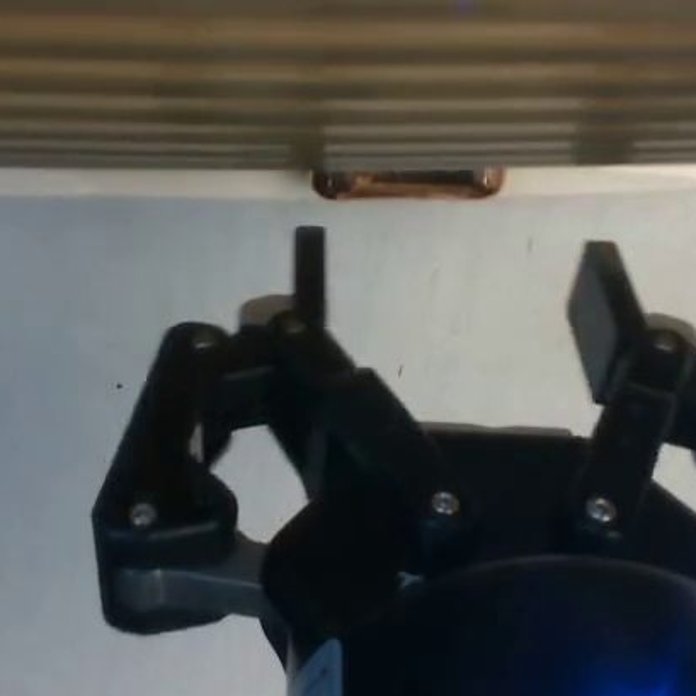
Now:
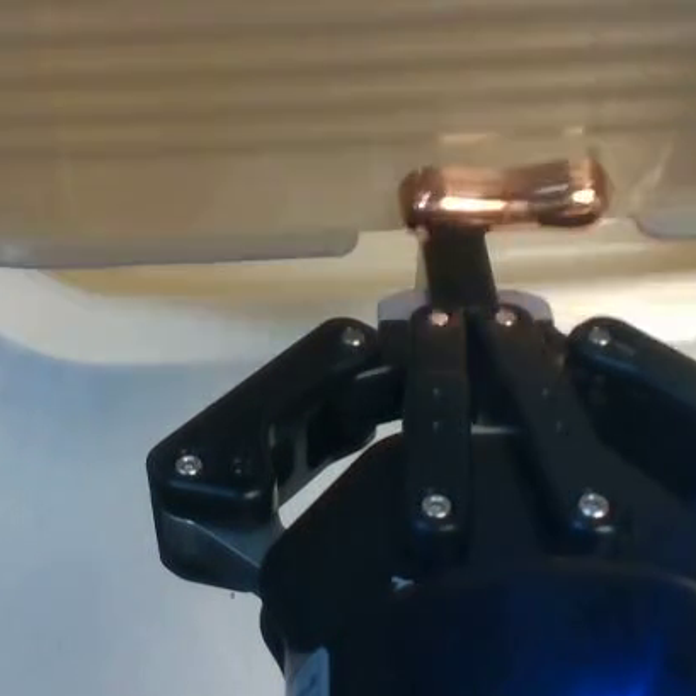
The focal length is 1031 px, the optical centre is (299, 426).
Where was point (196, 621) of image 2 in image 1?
[76, 418]
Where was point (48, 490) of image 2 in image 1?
out of view
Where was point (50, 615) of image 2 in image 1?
out of view
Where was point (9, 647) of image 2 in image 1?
out of view
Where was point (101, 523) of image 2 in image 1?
out of view
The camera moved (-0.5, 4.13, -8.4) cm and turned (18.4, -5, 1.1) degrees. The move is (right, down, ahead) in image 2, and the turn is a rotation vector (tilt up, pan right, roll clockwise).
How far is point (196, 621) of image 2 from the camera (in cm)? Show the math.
Same point in image 1: (76, 418)
Lens distortion: small
Corrected for the turn = (76, 418) rotated by (-18.4, 5, -1.1) degrees = (164, 761)
Parallax in y = 761 - 621 = 140 px
Pixels from centre = 761 - 426 = 335 px
Depth = (focal length · move down - pixels from centre · move ahead) / parallax = (1031 · 4.13 - 335 · (-8.4)) / 140 = (4258.03 - (-2814)) / 140 = 7072.03 / 140 = 50.5 cm
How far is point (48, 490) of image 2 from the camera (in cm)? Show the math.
Same point in image 1: out of view, so can't triangulate
Depth by eye ≈ 49.6 cm
